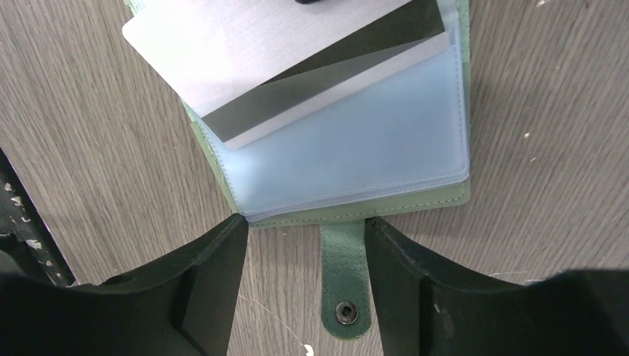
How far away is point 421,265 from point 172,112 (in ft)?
0.355

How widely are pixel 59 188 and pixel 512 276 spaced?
0.755ft

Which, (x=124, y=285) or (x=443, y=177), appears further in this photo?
(x=443, y=177)

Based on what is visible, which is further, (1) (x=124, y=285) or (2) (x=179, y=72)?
(2) (x=179, y=72)

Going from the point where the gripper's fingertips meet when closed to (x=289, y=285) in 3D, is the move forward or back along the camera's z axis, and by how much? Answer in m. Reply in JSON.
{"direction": "forward", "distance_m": 0.031}

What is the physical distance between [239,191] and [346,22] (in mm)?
76

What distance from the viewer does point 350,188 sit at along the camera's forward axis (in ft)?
0.417

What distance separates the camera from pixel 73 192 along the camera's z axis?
0.159 metres

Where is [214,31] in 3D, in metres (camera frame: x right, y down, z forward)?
(-0.030, -0.047, 0.099)

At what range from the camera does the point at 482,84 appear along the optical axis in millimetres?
111

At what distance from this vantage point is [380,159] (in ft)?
0.390

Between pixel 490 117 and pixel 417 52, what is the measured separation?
0.137ft

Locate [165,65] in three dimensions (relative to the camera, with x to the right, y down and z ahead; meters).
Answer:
(-0.049, -0.039, 0.107)

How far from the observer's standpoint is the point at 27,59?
12.3 centimetres

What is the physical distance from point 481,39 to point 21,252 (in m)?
0.255

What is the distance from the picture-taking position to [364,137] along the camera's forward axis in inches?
4.52

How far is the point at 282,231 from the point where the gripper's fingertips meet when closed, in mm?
15

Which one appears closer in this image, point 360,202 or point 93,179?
point 360,202

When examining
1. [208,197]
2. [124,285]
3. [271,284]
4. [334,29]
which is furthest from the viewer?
[271,284]

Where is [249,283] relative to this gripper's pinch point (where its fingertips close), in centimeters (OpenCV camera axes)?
(-3.2, 4.0, 3.4)

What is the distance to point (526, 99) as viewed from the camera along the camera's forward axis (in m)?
0.112

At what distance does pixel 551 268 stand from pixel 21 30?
9.68 inches

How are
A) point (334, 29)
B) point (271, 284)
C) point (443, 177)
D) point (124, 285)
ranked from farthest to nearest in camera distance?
1. point (271, 284)
2. point (443, 177)
3. point (334, 29)
4. point (124, 285)

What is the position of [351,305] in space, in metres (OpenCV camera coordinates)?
(0.017, 0.051, 0.132)

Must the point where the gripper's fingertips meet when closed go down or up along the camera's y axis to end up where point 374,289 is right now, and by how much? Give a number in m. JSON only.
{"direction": "down", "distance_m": 0.024}

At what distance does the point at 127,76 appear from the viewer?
123mm

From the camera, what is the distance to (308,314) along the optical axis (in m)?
0.193
